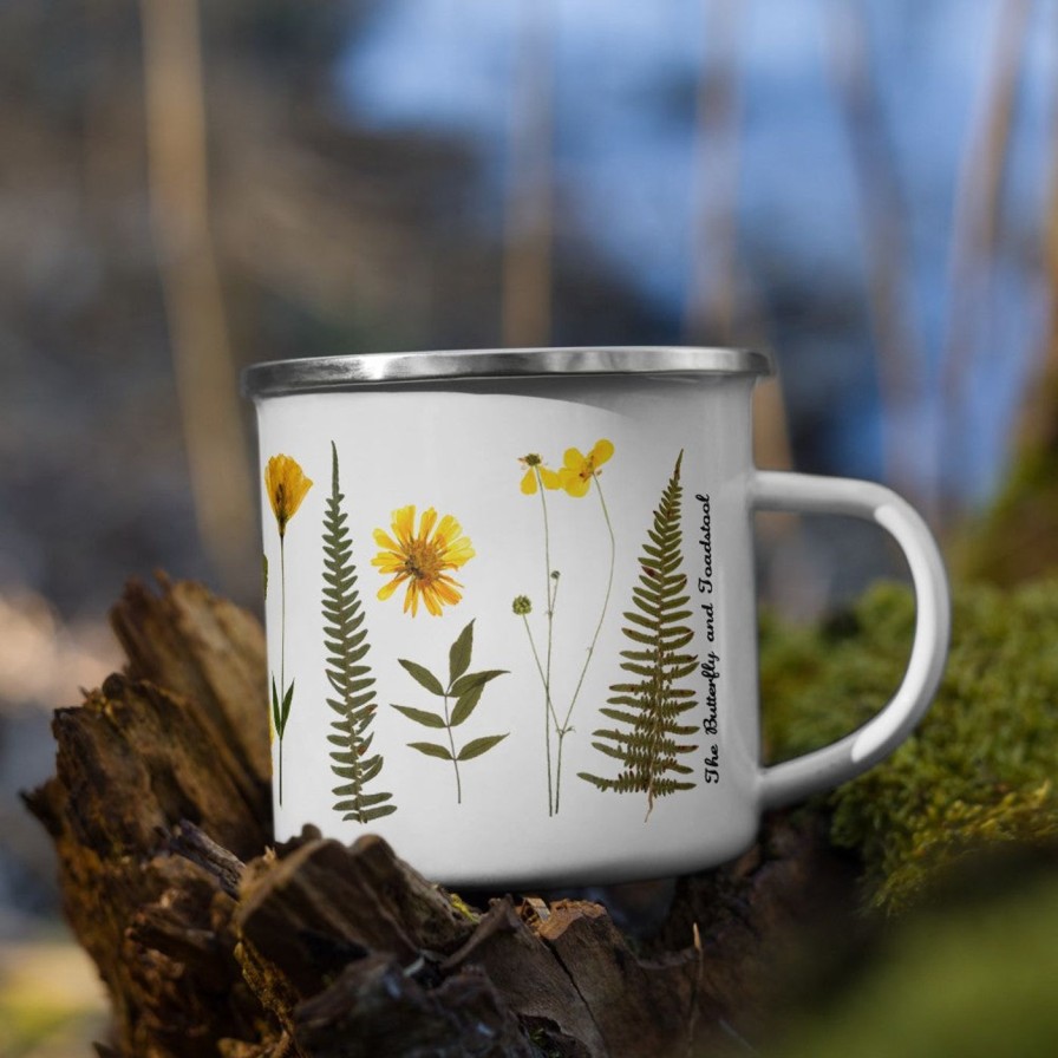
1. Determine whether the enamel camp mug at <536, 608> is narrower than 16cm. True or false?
True.
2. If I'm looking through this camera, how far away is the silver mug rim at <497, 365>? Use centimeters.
30.0cm.
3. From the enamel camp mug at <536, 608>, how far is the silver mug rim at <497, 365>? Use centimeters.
4.1cm.
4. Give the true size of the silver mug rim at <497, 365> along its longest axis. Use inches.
3.4in.
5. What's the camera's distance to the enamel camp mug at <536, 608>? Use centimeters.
30.8cm.
